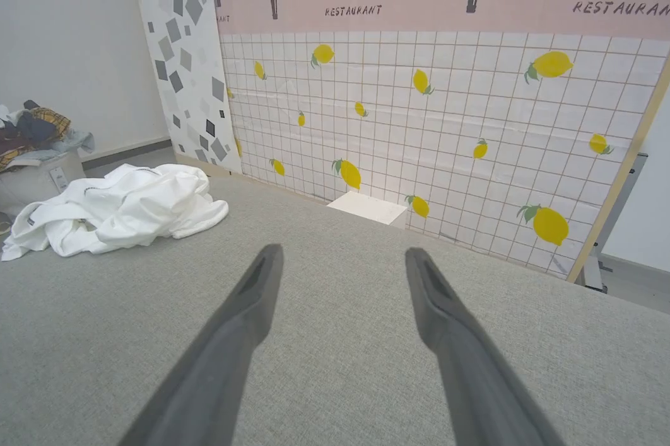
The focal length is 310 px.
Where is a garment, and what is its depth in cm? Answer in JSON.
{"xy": [118, 211], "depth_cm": 36.8}
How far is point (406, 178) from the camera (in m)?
0.94
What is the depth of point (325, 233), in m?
0.43
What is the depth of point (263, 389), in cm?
23.7
